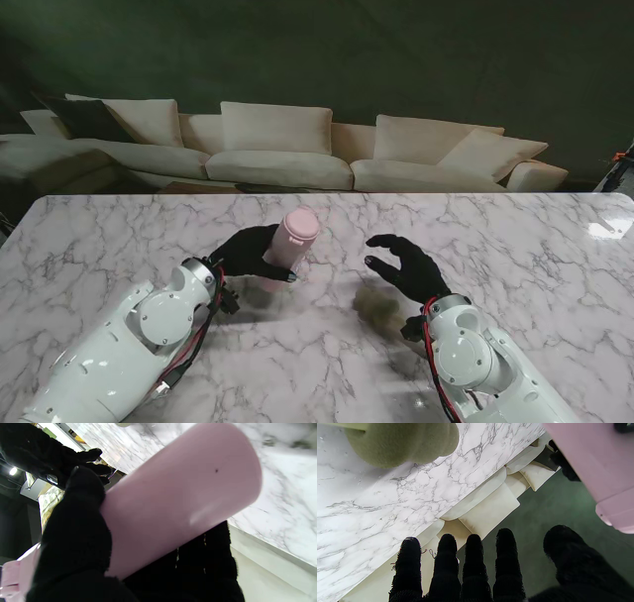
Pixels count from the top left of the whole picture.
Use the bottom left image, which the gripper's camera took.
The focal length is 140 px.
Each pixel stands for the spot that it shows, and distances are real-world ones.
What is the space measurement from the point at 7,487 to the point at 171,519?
486.3cm

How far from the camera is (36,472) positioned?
221mm

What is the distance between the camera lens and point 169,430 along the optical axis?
0.216 meters

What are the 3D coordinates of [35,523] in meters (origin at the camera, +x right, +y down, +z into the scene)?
(-3.095, 0.136, 3.438)

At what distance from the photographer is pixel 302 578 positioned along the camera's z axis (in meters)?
0.375

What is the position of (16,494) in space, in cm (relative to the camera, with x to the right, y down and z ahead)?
(-349.3, -60.5, 332.7)

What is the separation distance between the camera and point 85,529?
0.198ft

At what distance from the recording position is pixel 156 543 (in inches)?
3.57

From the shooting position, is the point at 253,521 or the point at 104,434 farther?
the point at 104,434

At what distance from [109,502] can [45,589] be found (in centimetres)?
5.3

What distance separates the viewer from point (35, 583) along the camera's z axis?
0.162 feet

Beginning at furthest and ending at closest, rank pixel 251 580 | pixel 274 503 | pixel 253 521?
pixel 251 580, pixel 253 521, pixel 274 503

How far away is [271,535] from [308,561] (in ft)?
0.277

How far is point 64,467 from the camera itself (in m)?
0.252

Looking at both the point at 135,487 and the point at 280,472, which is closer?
the point at 135,487

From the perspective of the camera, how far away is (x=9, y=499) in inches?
127.94

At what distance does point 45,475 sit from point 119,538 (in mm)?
235

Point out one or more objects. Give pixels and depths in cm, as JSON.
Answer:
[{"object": "thermos", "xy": [178, 497], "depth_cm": 8.1}]
